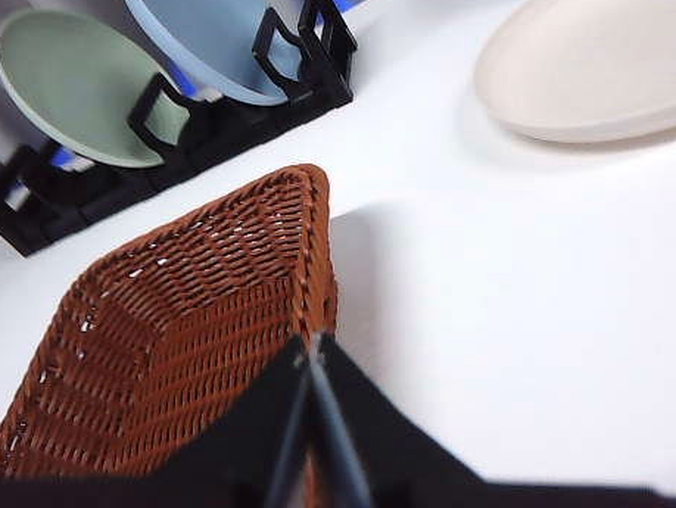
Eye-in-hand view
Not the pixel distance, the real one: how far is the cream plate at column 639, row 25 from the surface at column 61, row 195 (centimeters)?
It's about 56.6 cm.
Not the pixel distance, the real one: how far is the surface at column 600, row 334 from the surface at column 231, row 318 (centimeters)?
It's about 21.2 cm.
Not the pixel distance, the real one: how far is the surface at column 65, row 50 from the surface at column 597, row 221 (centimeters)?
It's about 54.4 cm.
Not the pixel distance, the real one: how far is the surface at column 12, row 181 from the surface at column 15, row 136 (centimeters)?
It's about 20.7 cm.
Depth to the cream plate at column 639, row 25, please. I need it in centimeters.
42.4 cm or so.
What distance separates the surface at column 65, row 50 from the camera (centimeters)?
Roughly 65.0 cm from the viewpoint.
